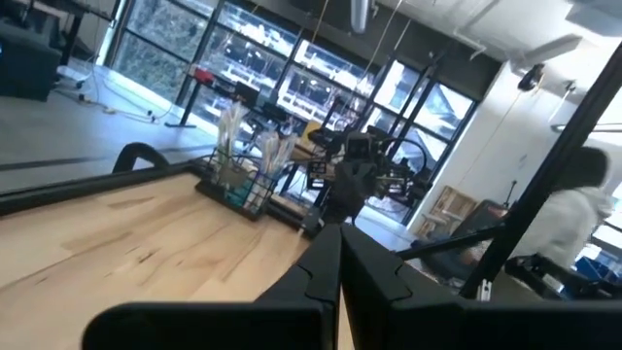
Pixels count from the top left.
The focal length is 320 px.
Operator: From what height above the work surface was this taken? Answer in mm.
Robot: 263 millimeters
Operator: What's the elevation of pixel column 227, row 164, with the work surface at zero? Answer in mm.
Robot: 93 millimeters
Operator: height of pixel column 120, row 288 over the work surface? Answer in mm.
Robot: 0 millimeters
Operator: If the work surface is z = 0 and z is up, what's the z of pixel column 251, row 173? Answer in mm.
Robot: 94 millimeters
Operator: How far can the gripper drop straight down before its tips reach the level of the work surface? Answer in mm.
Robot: 231 millimeters
